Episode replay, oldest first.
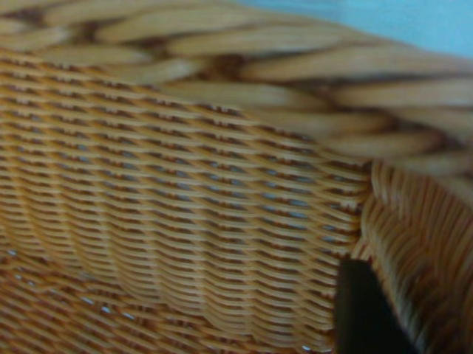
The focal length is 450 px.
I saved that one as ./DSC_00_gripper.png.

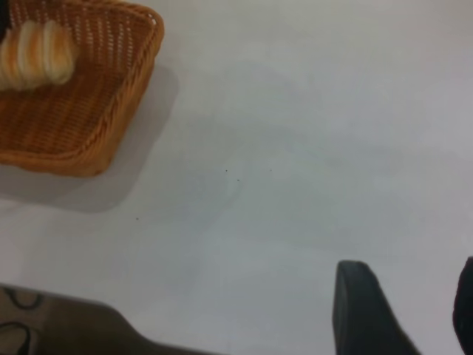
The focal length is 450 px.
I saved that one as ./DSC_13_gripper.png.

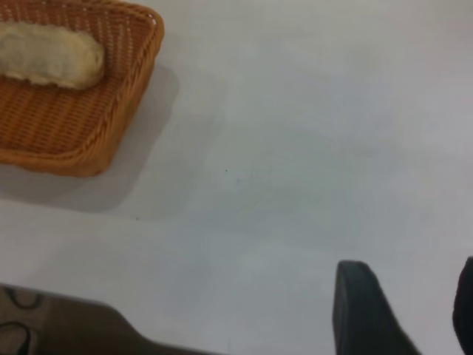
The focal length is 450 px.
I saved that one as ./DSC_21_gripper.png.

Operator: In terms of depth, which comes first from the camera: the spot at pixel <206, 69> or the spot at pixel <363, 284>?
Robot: spot at pixel <363, 284>
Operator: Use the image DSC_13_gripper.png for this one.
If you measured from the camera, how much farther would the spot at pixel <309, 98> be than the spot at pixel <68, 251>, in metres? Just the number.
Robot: 0.084
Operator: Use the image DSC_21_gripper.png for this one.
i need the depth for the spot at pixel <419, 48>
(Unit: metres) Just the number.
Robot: 0.552
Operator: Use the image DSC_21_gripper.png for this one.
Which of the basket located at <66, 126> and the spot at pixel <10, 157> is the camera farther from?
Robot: basket located at <66, 126>
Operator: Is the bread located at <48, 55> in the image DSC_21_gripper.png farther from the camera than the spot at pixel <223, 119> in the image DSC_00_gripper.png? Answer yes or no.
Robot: Yes.
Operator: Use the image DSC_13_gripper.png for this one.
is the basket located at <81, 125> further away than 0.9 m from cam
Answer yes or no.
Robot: No.
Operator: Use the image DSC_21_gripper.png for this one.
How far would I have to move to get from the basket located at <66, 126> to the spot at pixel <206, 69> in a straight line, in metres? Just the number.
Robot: 0.173
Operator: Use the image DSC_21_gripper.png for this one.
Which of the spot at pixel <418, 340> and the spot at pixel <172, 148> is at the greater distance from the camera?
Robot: spot at pixel <172, 148>
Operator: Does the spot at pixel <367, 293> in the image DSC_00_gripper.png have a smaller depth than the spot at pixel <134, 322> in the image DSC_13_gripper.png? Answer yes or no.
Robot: Yes.
